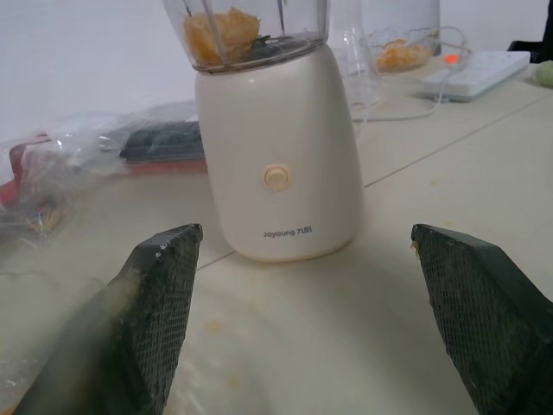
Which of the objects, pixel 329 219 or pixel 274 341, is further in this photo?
pixel 329 219

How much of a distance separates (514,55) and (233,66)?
1.835 ft

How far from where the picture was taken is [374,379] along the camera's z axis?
173mm

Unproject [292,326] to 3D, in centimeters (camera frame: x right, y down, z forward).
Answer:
(1.1, 7.8, 22.8)

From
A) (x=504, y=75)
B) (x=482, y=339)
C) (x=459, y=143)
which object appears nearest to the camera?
(x=482, y=339)

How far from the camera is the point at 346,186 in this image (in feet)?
0.89

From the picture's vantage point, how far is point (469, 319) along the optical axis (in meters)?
0.07

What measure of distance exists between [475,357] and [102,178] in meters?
0.55

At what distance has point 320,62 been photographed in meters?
0.24

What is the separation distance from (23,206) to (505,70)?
0.71 metres

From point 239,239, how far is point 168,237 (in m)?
0.20

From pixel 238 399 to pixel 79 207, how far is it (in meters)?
0.40

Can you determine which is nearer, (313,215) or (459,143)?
(313,215)

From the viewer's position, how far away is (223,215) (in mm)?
286

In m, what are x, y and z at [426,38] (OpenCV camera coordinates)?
(0.319, -0.365, 0.715)

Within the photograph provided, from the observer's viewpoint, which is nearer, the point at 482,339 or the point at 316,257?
the point at 482,339

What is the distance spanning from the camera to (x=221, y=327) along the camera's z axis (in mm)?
246

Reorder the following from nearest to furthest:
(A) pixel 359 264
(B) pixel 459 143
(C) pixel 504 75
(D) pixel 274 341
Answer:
1. (D) pixel 274 341
2. (A) pixel 359 264
3. (B) pixel 459 143
4. (C) pixel 504 75

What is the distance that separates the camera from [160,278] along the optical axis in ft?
0.23

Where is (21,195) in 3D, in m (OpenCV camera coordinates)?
(-0.316, -0.017, 0.417)

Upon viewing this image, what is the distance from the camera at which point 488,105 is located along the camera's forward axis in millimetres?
474

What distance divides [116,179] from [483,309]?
553 millimetres

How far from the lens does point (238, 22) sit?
0.22 metres
